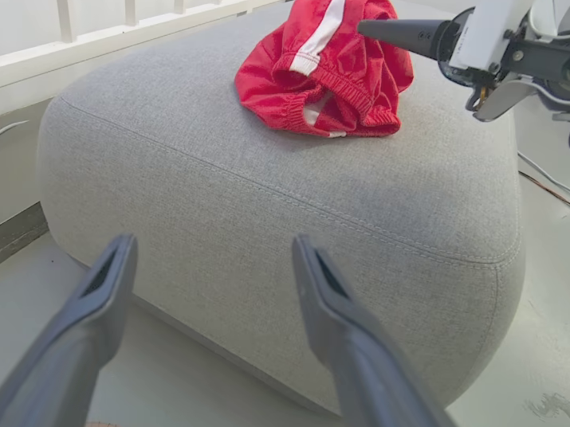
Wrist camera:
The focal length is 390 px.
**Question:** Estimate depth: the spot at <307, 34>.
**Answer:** 14.6 inches

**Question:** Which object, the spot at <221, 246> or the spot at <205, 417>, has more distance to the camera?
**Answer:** the spot at <205, 417>

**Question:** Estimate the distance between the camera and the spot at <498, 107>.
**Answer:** 11.3 inches

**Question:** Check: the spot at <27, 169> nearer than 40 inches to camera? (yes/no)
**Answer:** yes

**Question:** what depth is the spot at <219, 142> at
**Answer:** 14.7 inches

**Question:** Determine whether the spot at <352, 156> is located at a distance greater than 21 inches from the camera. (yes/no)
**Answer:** no

